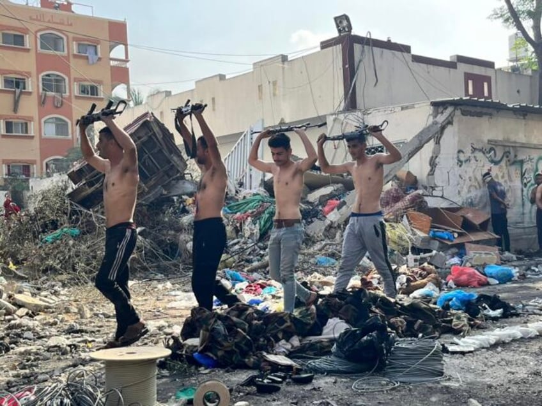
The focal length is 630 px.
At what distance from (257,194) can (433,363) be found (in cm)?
969

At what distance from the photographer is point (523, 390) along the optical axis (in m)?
4.23

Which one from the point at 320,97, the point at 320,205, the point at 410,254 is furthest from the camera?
the point at 320,97

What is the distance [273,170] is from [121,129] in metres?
1.69

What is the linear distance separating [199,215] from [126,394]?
2.49m

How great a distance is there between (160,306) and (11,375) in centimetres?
351

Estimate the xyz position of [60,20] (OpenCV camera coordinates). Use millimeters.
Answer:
(-13929, -12069, 41719)

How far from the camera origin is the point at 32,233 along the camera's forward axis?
1203 cm

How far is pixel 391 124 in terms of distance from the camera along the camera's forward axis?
16.7 metres

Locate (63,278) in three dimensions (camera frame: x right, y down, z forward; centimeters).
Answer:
(-333, 120, 1012)

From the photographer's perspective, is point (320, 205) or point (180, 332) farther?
point (320, 205)

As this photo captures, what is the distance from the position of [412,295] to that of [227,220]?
592 centimetres

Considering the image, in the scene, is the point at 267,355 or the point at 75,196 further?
the point at 75,196

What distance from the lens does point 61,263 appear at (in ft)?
34.8

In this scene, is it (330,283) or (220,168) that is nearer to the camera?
(220,168)

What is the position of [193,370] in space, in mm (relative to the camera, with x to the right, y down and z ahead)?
(-585, 1274, 4789)

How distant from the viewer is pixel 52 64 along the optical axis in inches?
1645

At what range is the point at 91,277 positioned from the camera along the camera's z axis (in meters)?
10.1

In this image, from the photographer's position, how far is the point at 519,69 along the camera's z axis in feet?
107

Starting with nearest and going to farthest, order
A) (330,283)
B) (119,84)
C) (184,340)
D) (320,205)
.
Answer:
(184,340), (330,283), (320,205), (119,84)

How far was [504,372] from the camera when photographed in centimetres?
465

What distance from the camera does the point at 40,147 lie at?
40.9 metres

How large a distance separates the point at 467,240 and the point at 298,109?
14.2 m
